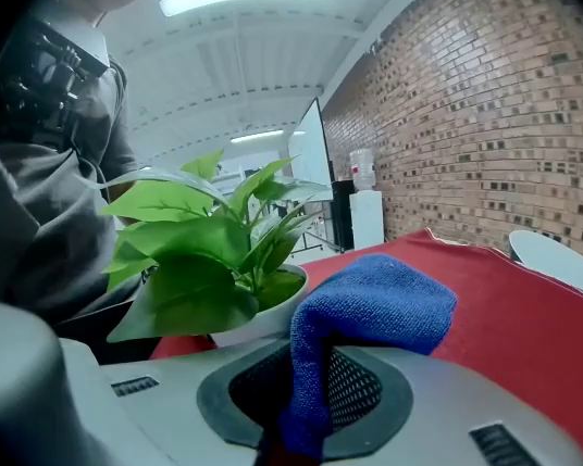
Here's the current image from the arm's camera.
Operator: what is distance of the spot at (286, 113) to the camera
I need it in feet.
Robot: 12.6
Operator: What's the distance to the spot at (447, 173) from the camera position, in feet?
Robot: 3.1
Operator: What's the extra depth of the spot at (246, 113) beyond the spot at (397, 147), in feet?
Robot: 6.9
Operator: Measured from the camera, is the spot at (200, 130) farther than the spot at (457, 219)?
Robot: yes
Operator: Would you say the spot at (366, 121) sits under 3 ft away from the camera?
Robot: no
